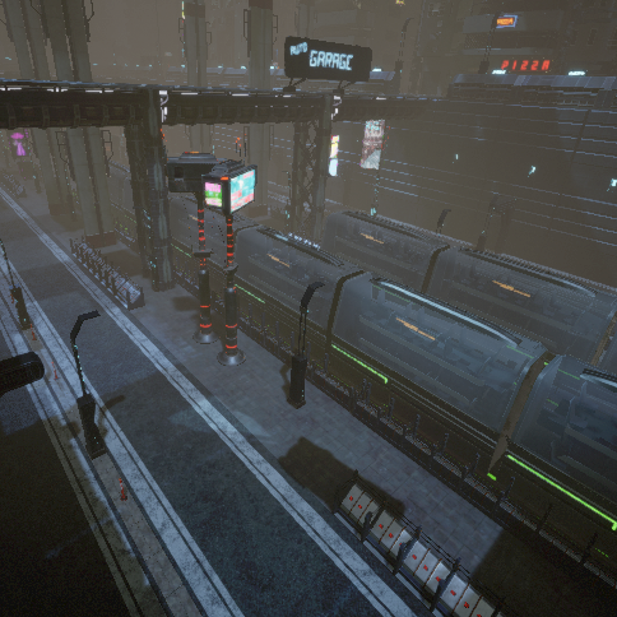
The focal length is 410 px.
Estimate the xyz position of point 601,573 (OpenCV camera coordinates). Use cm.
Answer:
(825, 743, 1245)

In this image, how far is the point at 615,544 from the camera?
1326 centimetres

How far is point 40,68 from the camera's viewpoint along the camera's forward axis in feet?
105

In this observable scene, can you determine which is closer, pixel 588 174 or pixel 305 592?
pixel 305 592

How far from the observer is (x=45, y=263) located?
28664mm

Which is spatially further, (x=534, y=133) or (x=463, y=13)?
(x=463, y=13)

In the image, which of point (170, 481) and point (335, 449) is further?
point (335, 449)

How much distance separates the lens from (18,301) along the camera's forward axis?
20607mm

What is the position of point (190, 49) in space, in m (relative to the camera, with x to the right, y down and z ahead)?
(-12.14, -26.76, 39.79)

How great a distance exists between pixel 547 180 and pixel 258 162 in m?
24.9

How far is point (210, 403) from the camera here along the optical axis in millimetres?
17819

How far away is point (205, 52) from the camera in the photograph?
4102 centimetres

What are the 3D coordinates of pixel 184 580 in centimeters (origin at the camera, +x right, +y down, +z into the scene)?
(-351, 758, 1181)

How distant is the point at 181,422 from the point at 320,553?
24.0 ft

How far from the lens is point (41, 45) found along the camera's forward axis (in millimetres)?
31567

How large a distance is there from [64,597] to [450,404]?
527 inches

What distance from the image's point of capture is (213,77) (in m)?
59.5

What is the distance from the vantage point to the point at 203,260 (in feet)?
65.0

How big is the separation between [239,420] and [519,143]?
31.3 m

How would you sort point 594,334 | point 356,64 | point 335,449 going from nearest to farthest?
point 335,449 < point 594,334 < point 356,64

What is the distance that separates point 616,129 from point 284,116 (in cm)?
2294

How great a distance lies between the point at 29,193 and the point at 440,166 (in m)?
44.3

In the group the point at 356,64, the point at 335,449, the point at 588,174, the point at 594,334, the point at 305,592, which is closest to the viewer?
the point at 305,592
